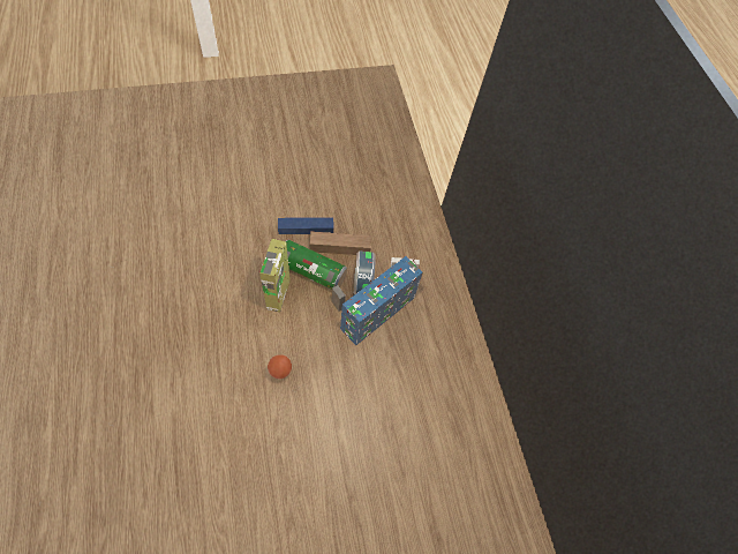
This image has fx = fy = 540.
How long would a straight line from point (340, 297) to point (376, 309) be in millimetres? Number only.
91
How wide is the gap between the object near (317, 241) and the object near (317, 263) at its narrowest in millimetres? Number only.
12
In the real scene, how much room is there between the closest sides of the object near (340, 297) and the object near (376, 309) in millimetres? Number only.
27
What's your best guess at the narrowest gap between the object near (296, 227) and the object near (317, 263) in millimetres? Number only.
36
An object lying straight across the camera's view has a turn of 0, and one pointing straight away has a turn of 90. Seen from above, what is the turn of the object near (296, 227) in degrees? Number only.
4
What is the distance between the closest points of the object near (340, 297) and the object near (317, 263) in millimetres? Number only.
8
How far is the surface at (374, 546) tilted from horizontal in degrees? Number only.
0
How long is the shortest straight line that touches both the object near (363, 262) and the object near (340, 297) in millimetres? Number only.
24
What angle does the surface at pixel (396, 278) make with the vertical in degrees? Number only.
90
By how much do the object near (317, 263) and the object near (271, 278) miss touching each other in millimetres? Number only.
12
